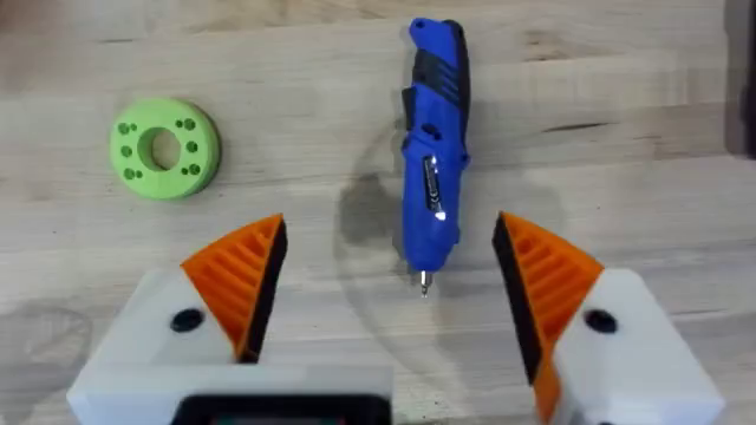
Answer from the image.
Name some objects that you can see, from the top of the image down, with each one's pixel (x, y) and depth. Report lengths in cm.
- blue electric screwdriver: [437, 99]; 33.9 cm
- green plastic ring: [131, 136]; 36.7 cm

